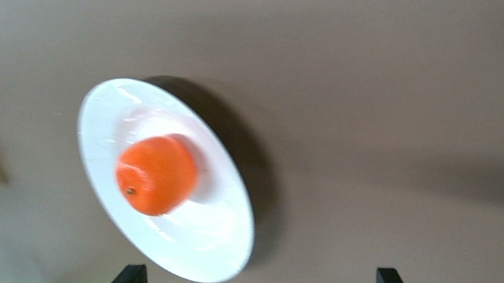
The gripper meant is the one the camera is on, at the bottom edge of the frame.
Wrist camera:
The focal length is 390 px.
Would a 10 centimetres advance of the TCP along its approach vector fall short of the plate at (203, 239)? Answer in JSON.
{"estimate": true}
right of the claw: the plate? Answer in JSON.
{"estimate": false}
